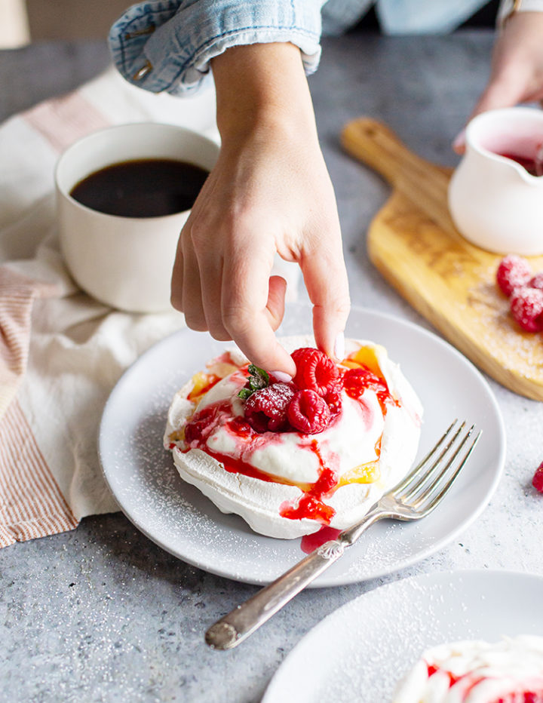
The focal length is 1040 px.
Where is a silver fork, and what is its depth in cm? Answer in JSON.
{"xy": [323, 558], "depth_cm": 42.8}
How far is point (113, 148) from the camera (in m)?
0.582
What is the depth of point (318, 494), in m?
0.452
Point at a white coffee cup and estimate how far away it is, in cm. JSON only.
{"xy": [117, 238], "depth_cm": 53.6}
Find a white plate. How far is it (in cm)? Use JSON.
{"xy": [231, 534], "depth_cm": 45.4}
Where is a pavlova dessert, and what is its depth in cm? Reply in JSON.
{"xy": [295, 437], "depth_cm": 46.0}
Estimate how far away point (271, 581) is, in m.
0.426
